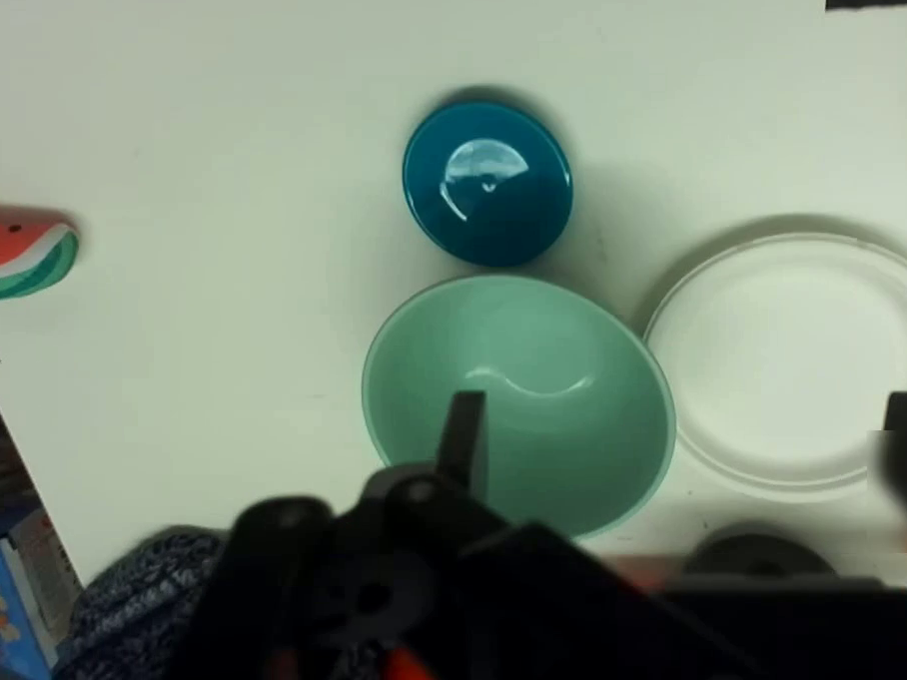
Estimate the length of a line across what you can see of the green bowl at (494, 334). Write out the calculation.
Actual span: about 16.4 cm
Edges: (380, 331), (667, 465)
Apparent span = sqrt((667 - 380)^2 + (465 - 331)^2) = 317 px
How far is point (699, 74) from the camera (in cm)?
37.4
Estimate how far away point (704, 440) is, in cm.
45.8
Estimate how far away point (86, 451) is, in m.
0.587
